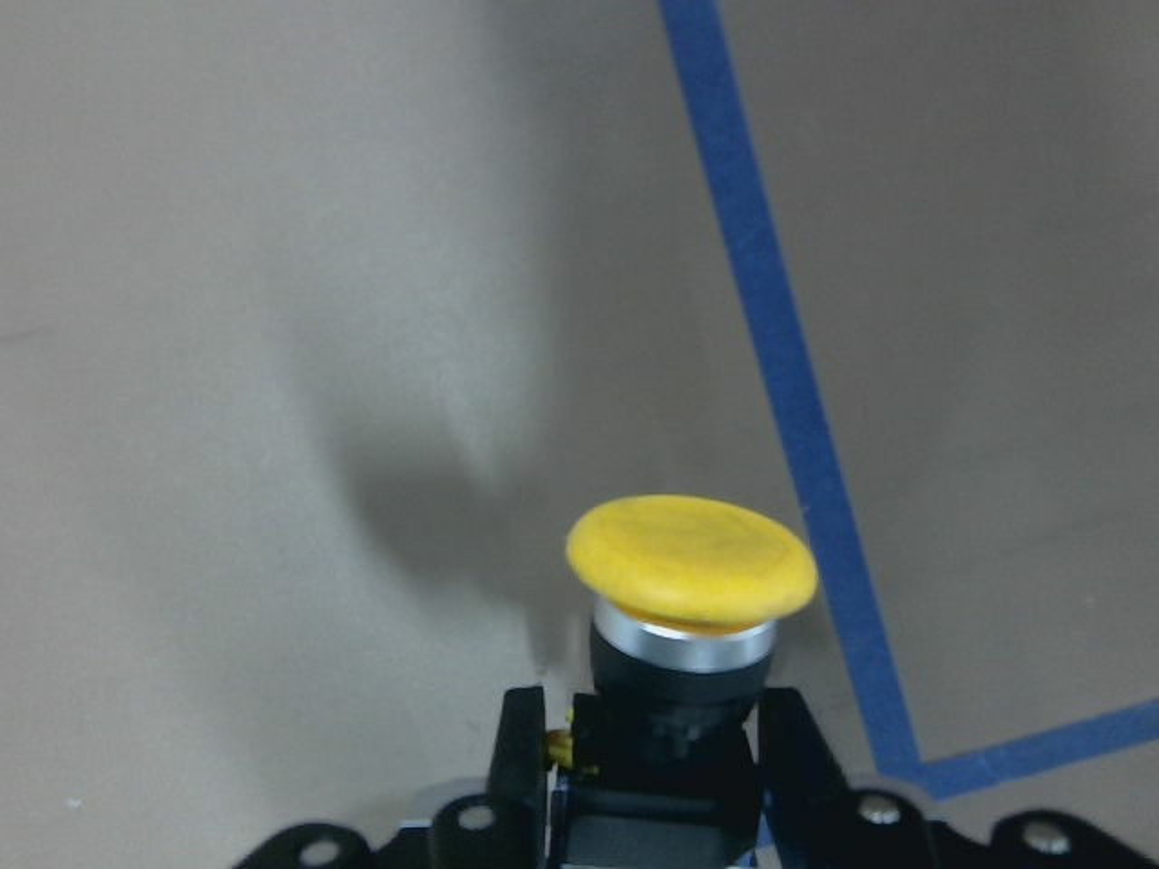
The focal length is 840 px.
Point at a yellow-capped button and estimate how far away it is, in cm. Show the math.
Location: (701, 565)
Edge pixels: (569, 539), (814, 588)
Apparent size = sqrt((814 - 569)**2 + (588 - 539)**2) = 250 px
Real size ~ 4.0 cm
Depth = focal length * real size / apparent size = 840 * 4.0 / 250 = 13.4 cm
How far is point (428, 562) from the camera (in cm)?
17.9
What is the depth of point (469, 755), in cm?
18.9
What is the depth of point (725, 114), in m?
0.159
